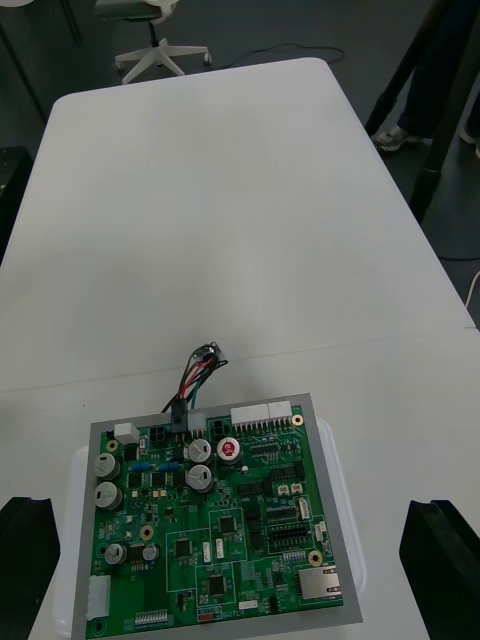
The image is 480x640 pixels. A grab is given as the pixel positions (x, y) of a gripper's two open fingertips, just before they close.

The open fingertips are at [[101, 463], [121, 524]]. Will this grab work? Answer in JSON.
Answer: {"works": false, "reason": "blocked"}

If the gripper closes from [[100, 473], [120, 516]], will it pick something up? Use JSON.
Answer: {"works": false, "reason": "blocked"}

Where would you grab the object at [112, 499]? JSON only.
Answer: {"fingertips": [[80, 498], [140, 493]]}

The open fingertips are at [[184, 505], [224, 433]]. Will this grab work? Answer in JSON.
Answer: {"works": false, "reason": "blocked"}

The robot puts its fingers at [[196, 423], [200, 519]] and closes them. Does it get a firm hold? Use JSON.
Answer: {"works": true}

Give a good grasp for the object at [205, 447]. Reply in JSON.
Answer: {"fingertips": [[200, 502], [204, 435]]}

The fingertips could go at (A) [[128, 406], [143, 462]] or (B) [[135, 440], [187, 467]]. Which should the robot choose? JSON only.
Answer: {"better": "A", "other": "finger_hits_object"}

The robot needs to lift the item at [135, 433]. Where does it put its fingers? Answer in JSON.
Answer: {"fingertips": [[109, 432], [148, 440]]}

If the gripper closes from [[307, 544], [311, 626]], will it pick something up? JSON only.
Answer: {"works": true}

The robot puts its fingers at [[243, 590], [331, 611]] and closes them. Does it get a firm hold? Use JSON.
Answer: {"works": false, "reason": "slips"}

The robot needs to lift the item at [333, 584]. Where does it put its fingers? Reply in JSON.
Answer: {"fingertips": [[312, 551], [327, 619]]}

